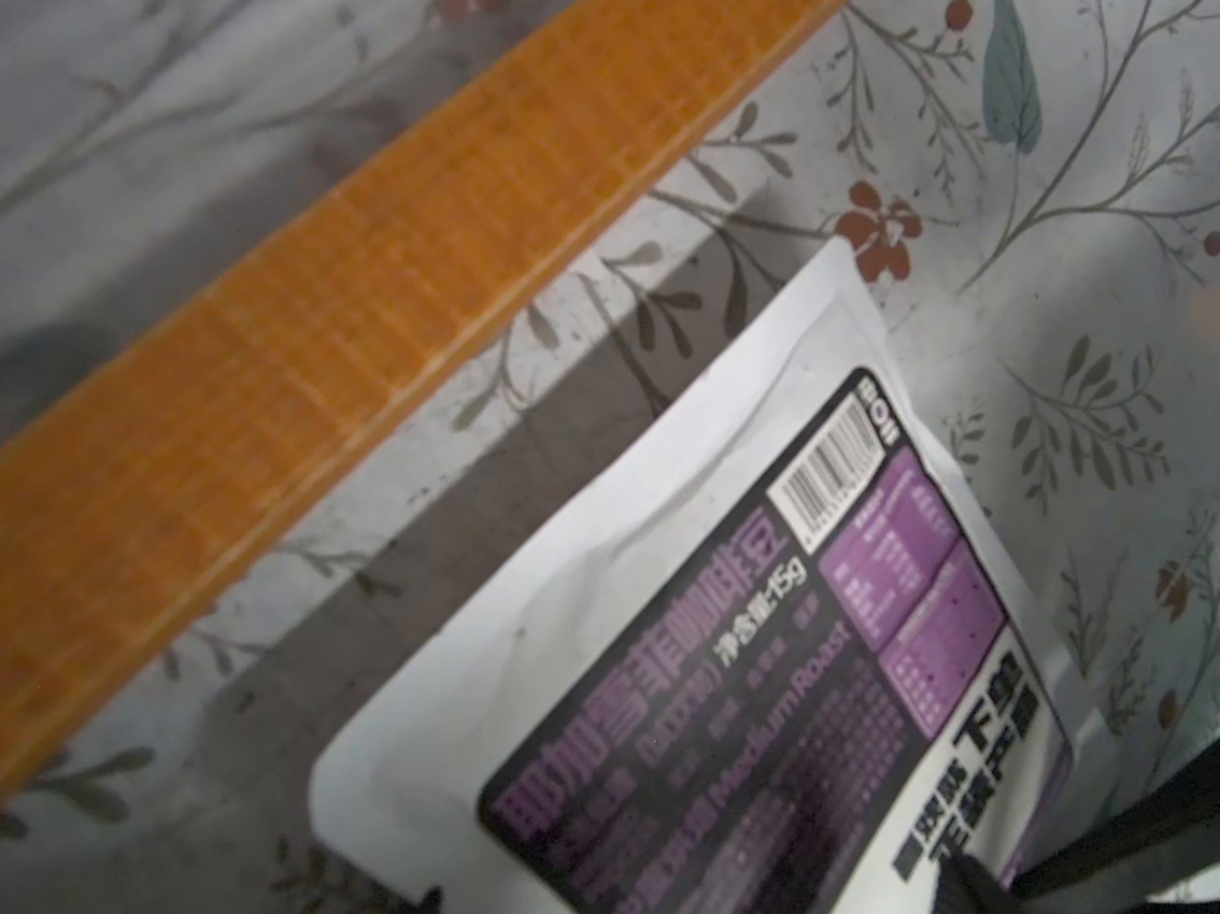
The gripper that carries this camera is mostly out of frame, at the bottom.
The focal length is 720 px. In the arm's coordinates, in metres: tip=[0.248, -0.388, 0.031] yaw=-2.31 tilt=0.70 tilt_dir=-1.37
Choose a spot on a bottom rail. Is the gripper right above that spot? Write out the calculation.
Bottom rail: at (299, 359)
Where the gripper would land: (660, 846)
Gap right in the image ≈ -0.049 m
Gap up in the image ≈ 0.060 m
Image right, in the arm's axes = (cos(yaw), sin(yaw)) = (cos(-2.31), sin(-2.31)) = (-0.674, -0.739)
Image up, in the arm's axes = (-sin(yaw), cos(yaw)) = (0.739, -0.674)
Move = gap right · image right + gap up · image up = -0.049 · (-0.674, -0.739) + 0.060 · (0.739, -0.674) = (0.077, -0.004) m
New position = tip + move = (0.248, -0.388) + (0.077, -0.004) = (0.325, -0.392) m
Distance to move = √(0.077² + (-0.004)²) = 0.077 m
Lined up (within 0.02 m)? 0.077 ≥ 0.02, so no
